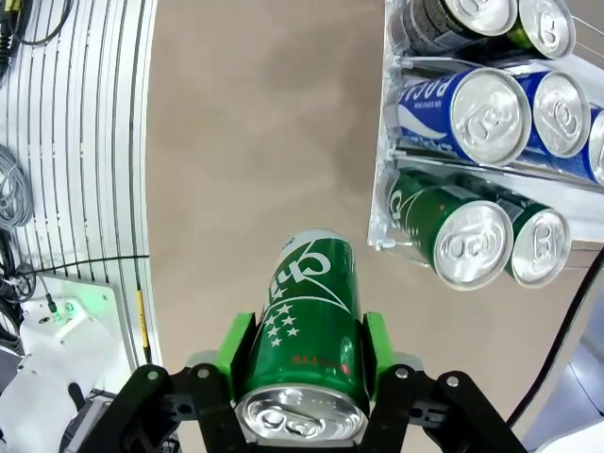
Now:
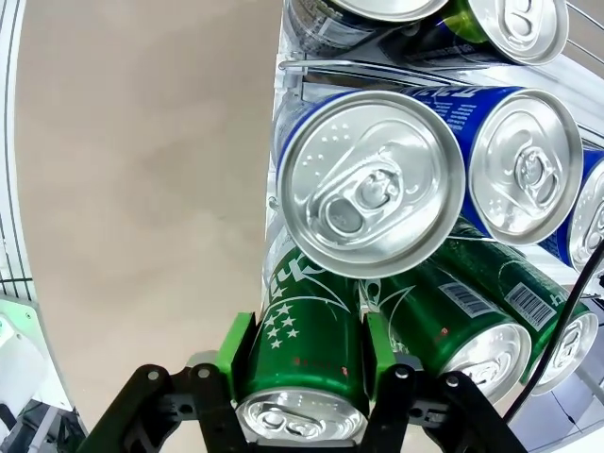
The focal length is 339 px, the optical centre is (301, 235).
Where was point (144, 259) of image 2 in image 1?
[268, 213]
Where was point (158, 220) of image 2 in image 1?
[284, 179]
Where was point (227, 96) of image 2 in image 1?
[345, 84]
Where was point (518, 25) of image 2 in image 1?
[548, 37]
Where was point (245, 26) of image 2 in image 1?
[356, 33]
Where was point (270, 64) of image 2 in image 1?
[375, 62]
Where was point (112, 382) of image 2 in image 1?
[212, 341]
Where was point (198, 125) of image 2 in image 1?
[322, 105]
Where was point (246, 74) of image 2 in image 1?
[359, 68]
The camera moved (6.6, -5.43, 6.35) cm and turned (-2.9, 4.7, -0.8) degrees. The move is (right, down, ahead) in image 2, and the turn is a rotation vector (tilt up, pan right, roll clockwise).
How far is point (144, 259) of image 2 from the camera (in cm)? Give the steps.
Same point in image 1: (268, 213)
Lens distortion: too large to triangulate
Estimated depth: about 24.4 cm
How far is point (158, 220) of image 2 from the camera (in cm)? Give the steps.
Same point in image 1: (284, 179)
Lens distortion: too large to triangulate
Estimated depth: about 23.3 cm
